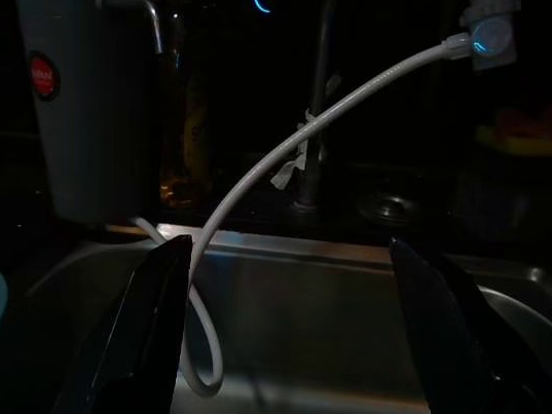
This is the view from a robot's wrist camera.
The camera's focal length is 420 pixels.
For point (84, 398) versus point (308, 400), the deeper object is point (308, 400).
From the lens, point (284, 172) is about 475 millimeters away.
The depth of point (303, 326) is 470 millimeters.
